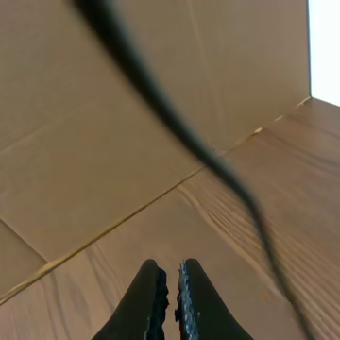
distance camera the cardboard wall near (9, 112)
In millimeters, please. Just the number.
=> 395
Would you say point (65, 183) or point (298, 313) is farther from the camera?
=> point (65, 183)
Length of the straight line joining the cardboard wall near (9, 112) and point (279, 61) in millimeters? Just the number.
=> 456
